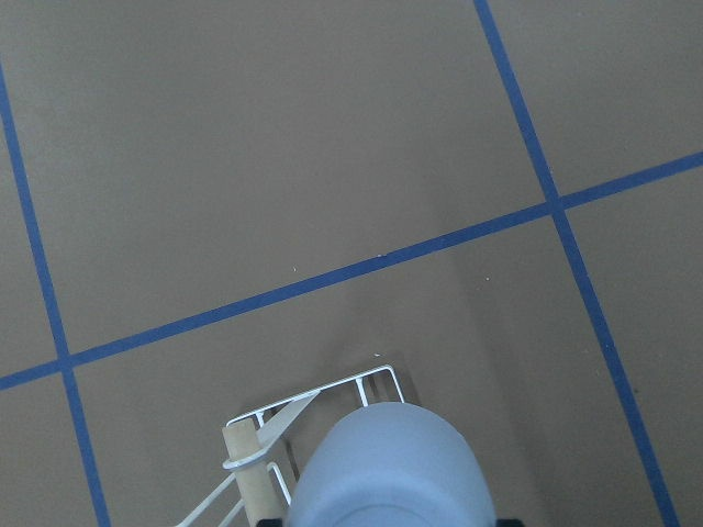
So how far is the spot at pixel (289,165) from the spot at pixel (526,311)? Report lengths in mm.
214 mm
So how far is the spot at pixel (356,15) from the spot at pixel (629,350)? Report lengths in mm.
332 mm
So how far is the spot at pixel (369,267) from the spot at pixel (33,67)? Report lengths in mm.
337 mm
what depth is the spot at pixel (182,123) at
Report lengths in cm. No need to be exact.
42 cm
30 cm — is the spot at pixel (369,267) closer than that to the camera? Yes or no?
no
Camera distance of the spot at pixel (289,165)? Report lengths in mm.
406 mm
